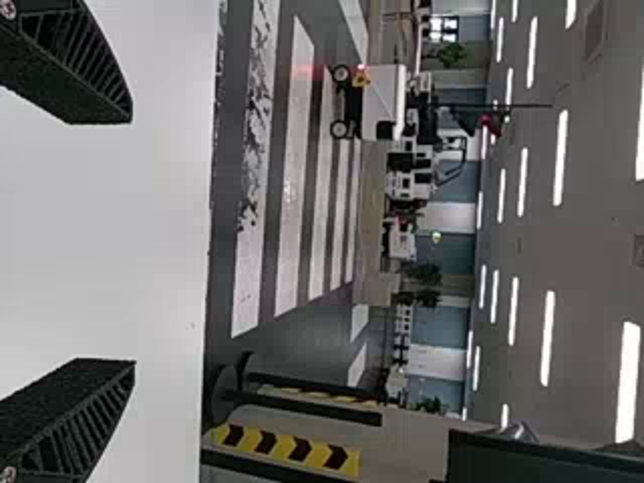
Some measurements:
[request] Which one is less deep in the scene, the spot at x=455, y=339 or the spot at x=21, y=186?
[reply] The spot at x=21, y=186
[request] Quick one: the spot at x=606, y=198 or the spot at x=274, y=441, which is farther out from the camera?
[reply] The spot at x=606, y=198
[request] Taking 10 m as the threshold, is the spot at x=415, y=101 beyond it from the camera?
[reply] Nope
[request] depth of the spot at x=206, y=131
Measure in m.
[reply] Roughly 0.59 m
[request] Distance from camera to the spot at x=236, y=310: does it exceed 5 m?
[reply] Nope
